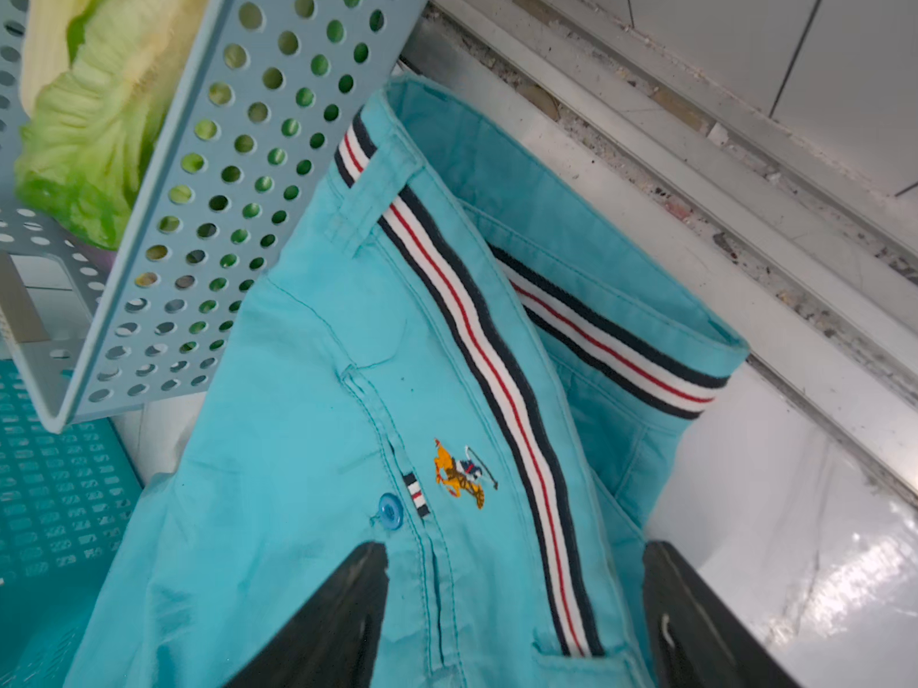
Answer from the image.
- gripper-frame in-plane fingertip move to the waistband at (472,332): 1.5 centimeters to the left / 3.5 centimeters up
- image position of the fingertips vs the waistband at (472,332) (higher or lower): lower
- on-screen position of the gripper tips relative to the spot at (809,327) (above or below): below
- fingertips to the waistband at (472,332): 6.3 centimeters
